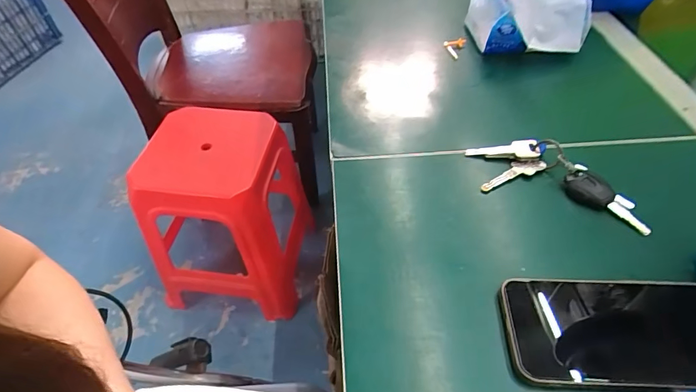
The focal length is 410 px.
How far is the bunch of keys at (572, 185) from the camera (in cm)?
39.7
